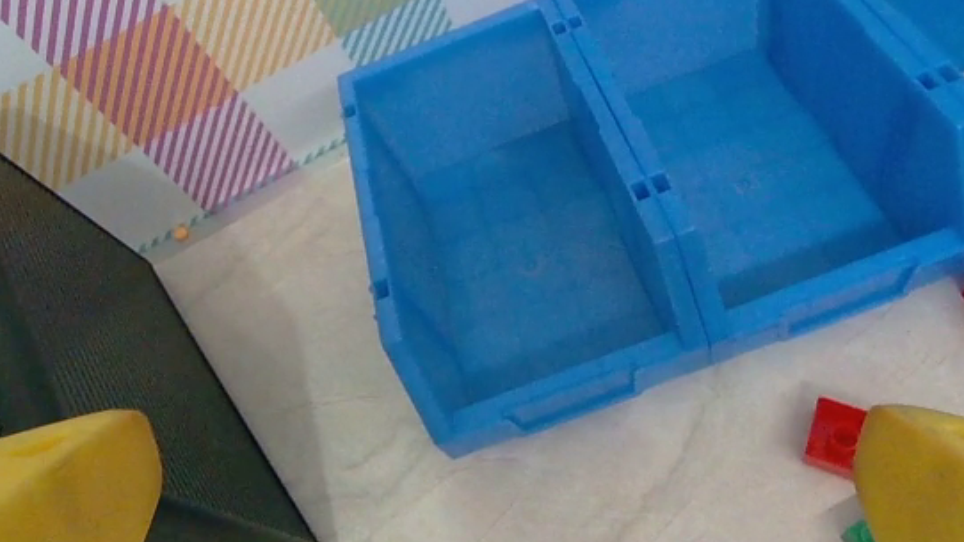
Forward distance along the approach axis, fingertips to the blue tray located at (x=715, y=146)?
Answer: Something like 15 inches.
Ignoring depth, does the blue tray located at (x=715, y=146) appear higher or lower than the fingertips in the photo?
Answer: In the photo, the blue tray located at (x=715, y=146) appears higher than the fingertips.
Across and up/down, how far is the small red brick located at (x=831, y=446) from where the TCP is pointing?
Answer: 7 inches right and 8 inches down to line up with the small red brick located at (x=831, y=446).
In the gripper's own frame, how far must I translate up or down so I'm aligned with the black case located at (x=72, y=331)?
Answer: The up/down offset of the black case located at (x=72, y=331) from the tool axis, in the gripper's frame, is 5 inches down.
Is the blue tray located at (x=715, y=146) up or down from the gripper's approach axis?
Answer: In the end effector's frame, pointing straight at the blue tray located at (x=715, y=146) requires the gripper to move down.
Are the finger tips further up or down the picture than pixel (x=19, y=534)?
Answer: The finger tips are further up in the picture.
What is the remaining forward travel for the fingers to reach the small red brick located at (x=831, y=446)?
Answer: It's 7 inches.
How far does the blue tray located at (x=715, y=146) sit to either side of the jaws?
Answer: That's 6 inches right.
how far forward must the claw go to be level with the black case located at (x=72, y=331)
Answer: 7 inches from the fingertips.
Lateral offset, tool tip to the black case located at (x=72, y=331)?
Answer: Roughly 8 inches left for the black case located at (x=72, y=331).
